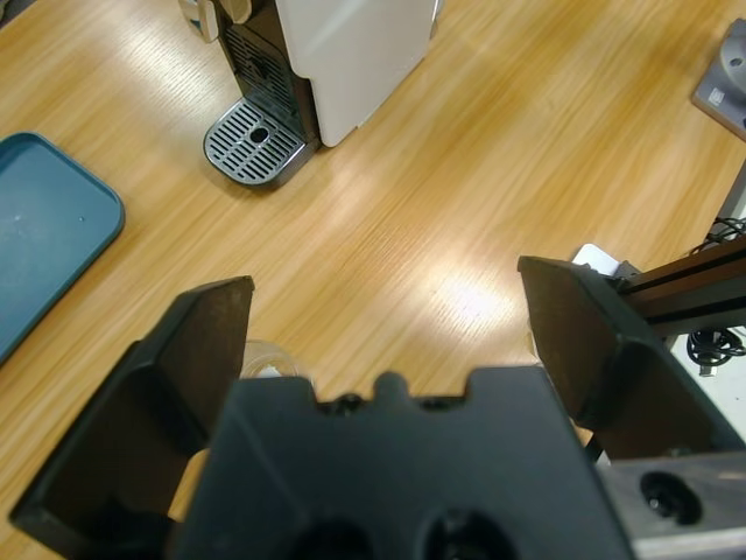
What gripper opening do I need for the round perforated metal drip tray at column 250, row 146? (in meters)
Approx. 0.08 m
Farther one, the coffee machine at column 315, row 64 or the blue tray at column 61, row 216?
The blue tray
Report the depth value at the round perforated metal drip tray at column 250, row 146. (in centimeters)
Approx. 34 cm
